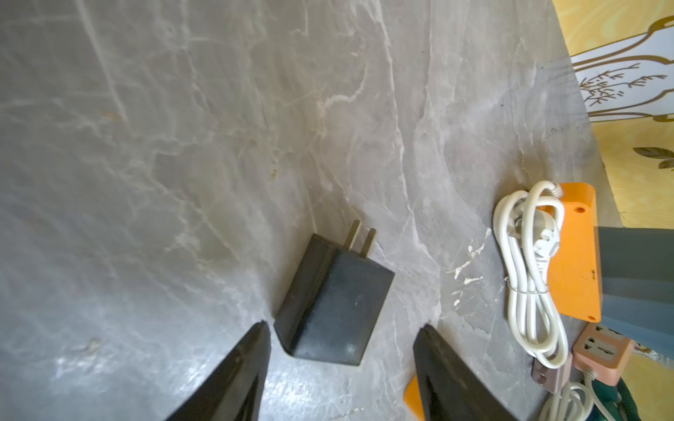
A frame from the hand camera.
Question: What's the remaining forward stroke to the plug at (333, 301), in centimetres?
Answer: Still 1.8cm.

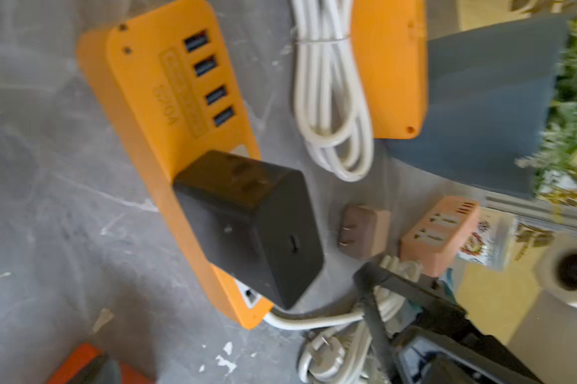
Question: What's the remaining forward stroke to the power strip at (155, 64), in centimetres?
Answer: Still 6.7cm.

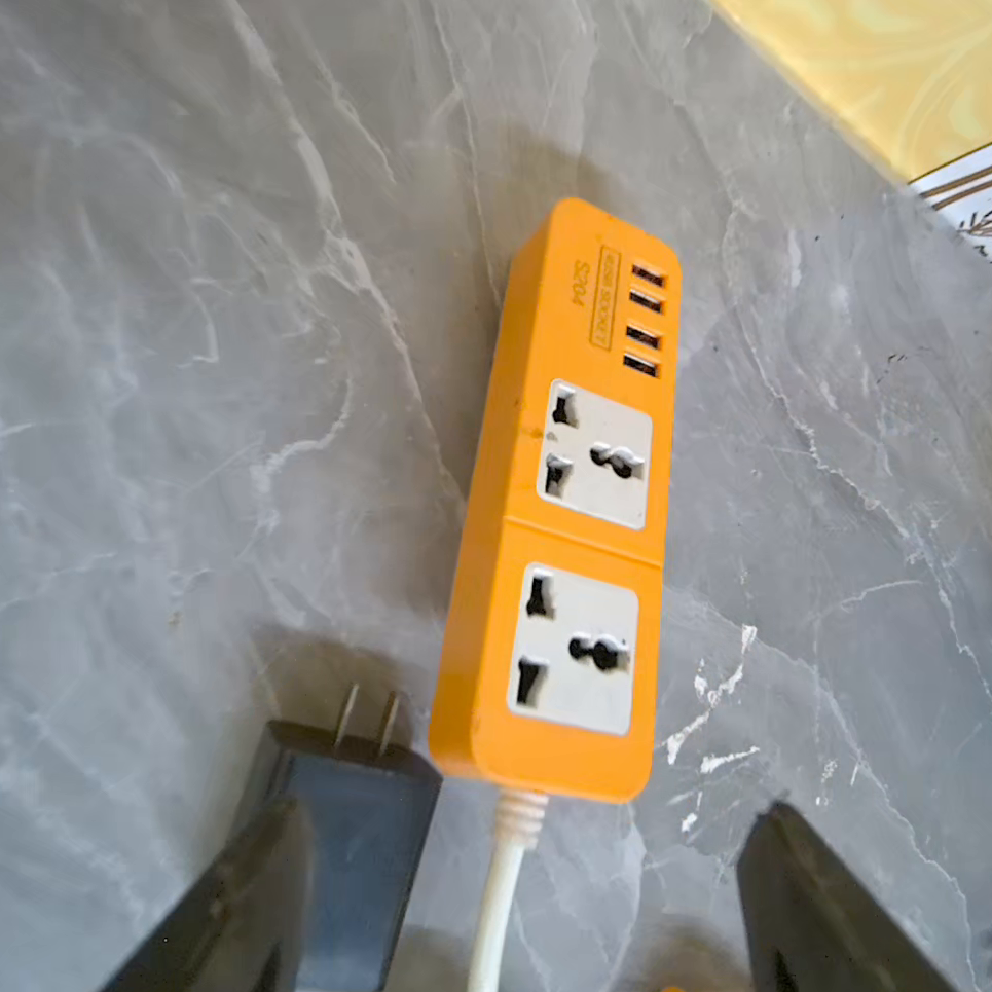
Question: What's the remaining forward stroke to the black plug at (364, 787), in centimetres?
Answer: Still 5.9cm.

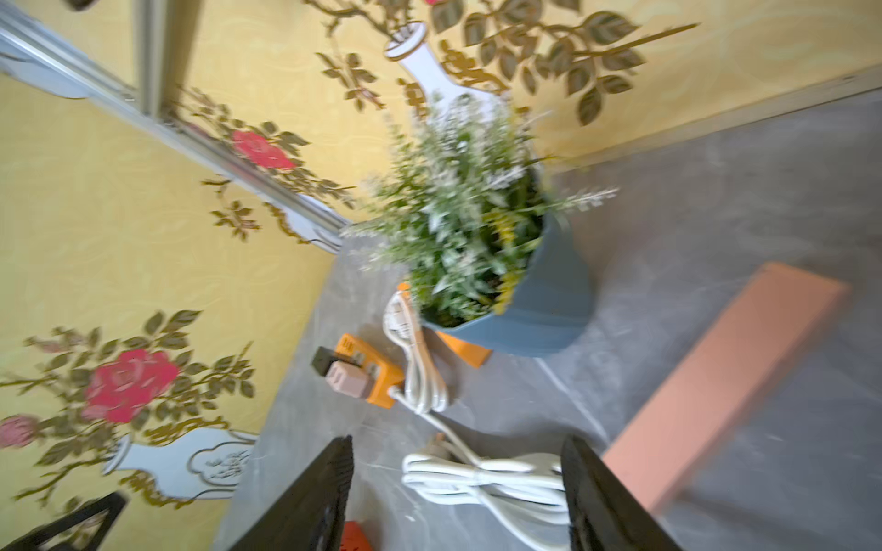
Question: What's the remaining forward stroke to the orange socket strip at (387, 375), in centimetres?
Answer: Still 23.7cm.

